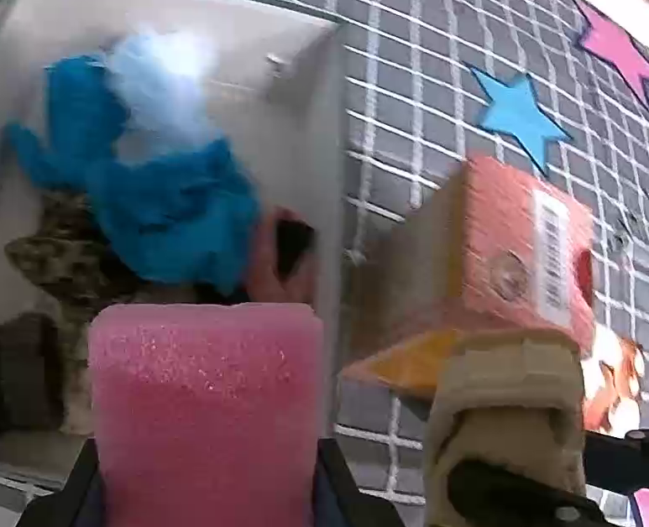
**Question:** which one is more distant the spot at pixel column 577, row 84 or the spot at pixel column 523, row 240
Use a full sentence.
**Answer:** From the camera's viewpoint, the farther of the spot at pixel column 577, row 84 and the spot at pixel column 523, row 240 is the spot at pixel column 577, row 84.

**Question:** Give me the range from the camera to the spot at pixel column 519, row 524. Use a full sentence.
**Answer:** The distance from the camera to the spot at pixel column 519, row 524 comes out to 12.6 centimeters.

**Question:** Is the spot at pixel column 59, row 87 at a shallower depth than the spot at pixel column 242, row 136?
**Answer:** yes

